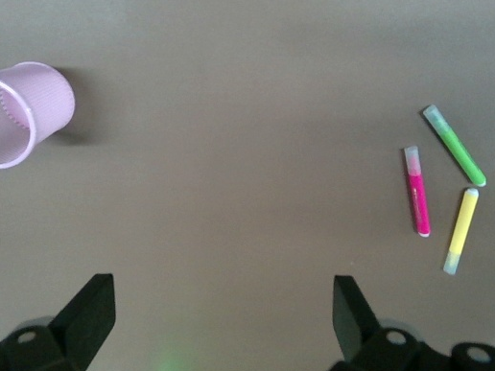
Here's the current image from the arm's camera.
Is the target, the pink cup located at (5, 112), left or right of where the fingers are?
left
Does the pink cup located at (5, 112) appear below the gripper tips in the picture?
no
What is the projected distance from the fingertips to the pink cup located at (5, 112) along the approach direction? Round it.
26 cm
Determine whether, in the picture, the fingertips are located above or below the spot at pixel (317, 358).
above
